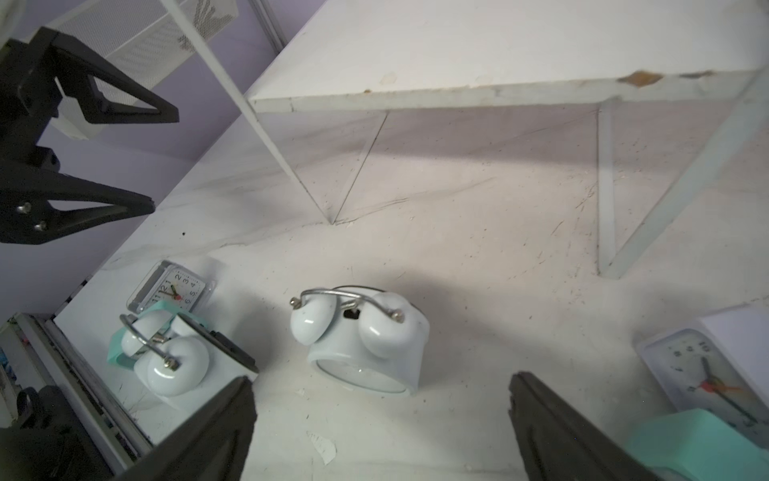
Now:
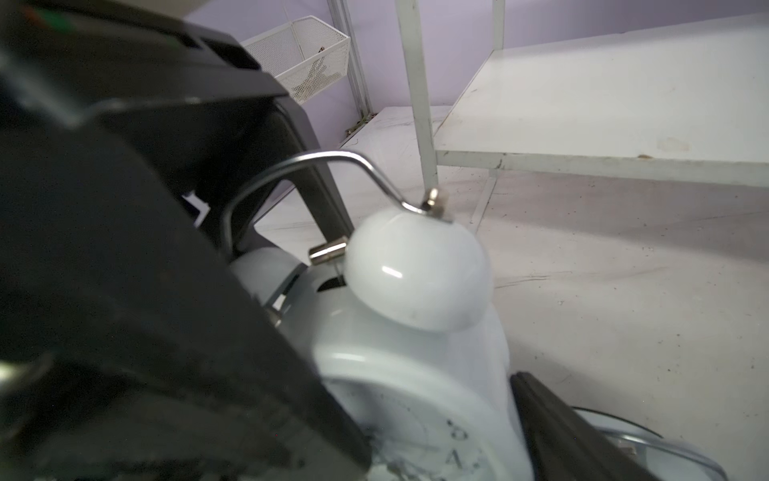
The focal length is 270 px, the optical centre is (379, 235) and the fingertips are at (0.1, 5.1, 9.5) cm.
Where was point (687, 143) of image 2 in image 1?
[397, 76]
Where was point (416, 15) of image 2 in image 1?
out of view
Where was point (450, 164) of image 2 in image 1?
[264, 111]
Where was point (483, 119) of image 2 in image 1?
[292, 65]
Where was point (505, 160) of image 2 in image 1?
[293, 104]
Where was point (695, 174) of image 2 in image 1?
[398, 102]
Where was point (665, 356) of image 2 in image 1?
[471, 247]
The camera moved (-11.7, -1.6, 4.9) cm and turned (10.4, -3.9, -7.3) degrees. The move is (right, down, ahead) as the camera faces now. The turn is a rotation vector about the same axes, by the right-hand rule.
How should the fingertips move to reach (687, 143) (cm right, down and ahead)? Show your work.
In image 1: (397, 76)
Lens distortion: small
With the camera's turn undone = (397, 76) rotated by (-10.4, 3.9, 7.3) degrees = (429, 139)
Parallax in x = 429 − 687 = -258 px
Pixels from centre = 429 − 379 = 50 px
Depth = (focal length × move right − pixels from centre × move ahead) ÷ parallax = (270 × (-11.7) − 50 × 4.9) ÷ (-258) = (-3159 − 245) ÷ (-258) = -3404 ÷ (-258) = 13.2 cm
Right of the camera ≈ 15.2 cm
Down from the camera ≈ -4.2 cm
Offset = (right, down, depth) − fingertips = (15.2, -4.2, 13.2) − (0.1, 5.1, 9.5) = (15.1, -9.3, 3.7) cm
Is that point where the fingertips would close? no
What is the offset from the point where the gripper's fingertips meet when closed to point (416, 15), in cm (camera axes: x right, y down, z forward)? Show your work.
In image 1: out of view, so can't triangulate
Depth ≈ 13.4 cm
Right of the camera ≈ 1.8 cm
Down from the camera ≈ -10.2 cm
Offset = (right, down, depth) − fingertips = (1.8, -10.2, 13.4) − (0.1, 5.1, 9.5) = (1.7, -15.3, 3.9) cm
Is that point where the fingertips would close? no
